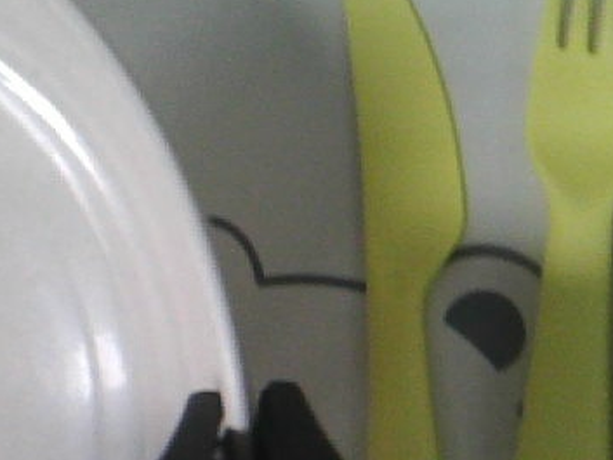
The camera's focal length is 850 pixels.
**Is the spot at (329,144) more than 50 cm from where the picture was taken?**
no

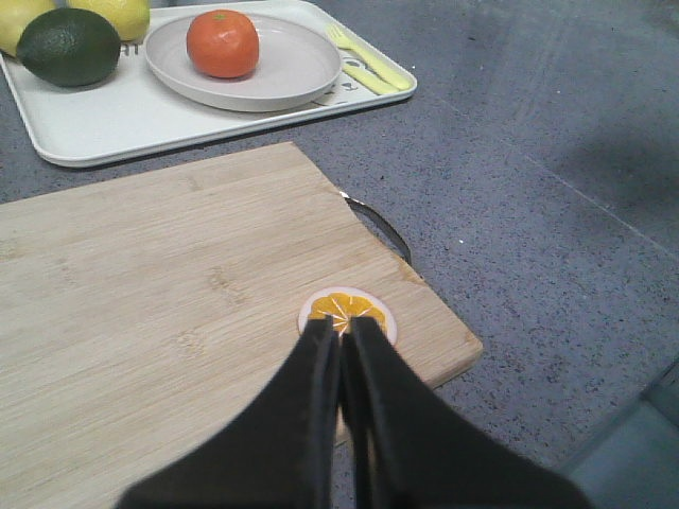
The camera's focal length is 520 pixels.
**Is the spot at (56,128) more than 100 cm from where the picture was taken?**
no

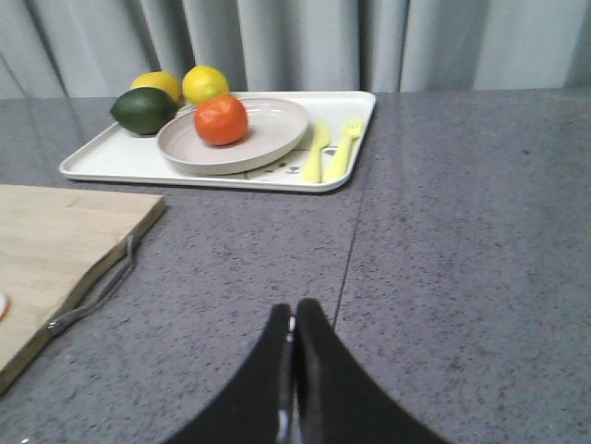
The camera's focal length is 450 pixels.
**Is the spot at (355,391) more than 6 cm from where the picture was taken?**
yes

